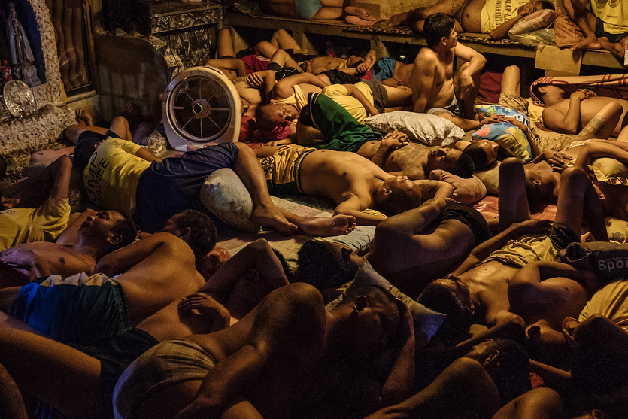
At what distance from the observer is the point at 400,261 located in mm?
4099

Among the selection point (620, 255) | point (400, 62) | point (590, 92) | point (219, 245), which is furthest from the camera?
point (400, 62)

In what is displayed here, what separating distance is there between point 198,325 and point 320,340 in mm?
730

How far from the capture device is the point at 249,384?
2.92 meters

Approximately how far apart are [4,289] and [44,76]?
4.58m

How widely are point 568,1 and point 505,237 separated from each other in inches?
199

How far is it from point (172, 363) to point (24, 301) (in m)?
1.06

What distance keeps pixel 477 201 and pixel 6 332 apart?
3531mm

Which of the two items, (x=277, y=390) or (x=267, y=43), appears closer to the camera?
(x=277, y=390)

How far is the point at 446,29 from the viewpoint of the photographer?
738cm

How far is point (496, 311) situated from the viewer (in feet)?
12.5

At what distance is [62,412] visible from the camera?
3185mm

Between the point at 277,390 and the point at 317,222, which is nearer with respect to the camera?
the point at 277,390

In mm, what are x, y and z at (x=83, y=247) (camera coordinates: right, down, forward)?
(-1320, 217, 4396)

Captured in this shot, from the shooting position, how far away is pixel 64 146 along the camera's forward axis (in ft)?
25.7

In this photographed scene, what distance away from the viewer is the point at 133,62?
27.4ft

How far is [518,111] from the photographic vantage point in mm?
7242

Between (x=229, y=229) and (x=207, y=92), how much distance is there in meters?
1.43

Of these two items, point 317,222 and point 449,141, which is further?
point 449,141

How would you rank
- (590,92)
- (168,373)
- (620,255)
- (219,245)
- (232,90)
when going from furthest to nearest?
1. (590,92)
2. (232,90)
3. (219,245)
4. (620,255)
5. (168,373)

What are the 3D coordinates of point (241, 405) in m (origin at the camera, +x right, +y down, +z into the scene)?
(-0.27, 0.75, 2.85)

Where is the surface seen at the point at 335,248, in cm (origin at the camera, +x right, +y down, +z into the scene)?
(12, 21, 396)

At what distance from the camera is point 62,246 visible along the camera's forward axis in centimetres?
442
